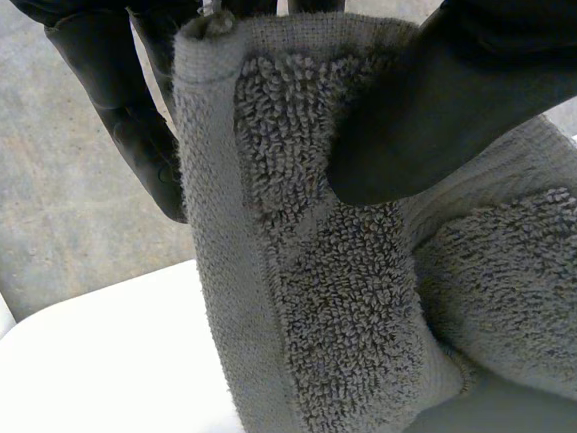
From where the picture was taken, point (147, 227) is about 23 inches away.
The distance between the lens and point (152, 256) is 24 inches.
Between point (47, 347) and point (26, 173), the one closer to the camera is point (47, 347).
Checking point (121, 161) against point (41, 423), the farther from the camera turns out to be point (121, 161).
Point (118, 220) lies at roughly 23 inches from the camera.
